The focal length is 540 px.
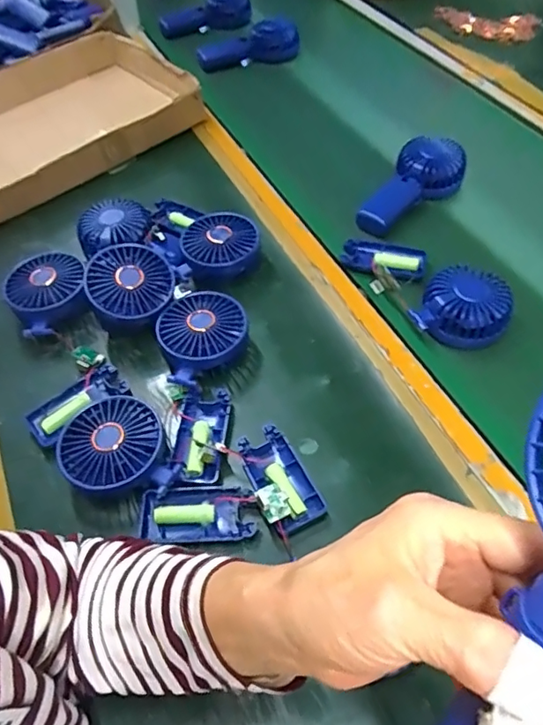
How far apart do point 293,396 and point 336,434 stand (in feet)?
0.19

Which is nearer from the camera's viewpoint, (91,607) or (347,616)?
(347,616)

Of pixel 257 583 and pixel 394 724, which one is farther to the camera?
pixel 394 724

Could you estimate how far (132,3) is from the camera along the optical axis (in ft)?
3.38

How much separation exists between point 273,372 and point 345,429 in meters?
0.10

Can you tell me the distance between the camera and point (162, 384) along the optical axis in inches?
20.92

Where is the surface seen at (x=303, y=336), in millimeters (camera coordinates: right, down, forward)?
(33, -27, 557)

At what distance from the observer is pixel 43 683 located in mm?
262

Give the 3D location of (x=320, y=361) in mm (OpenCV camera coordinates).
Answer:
(49, -1, 534)

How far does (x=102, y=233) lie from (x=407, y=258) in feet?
1.14

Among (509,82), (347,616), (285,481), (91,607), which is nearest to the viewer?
(347,616)

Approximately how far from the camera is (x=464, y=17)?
1079 millimetres

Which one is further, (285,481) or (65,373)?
(65,373)

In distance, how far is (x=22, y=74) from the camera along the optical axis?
87.1cm

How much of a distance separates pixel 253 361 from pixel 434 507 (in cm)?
36.1

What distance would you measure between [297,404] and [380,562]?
0.32m

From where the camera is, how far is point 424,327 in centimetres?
53.9

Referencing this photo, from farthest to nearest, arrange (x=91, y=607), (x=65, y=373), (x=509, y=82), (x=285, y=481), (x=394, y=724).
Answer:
(x=509, y=82) → (x=65, y=373) → (x=285, y=481) → (x=394, y=724) → (x=91, y=607)

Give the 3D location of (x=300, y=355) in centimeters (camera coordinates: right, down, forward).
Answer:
(2.9, -0.7, 54.3)

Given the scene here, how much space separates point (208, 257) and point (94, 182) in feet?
0.87

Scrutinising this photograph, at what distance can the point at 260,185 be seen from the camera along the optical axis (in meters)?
0.68

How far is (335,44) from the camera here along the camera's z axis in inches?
41.13

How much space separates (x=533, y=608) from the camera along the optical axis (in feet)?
0.57
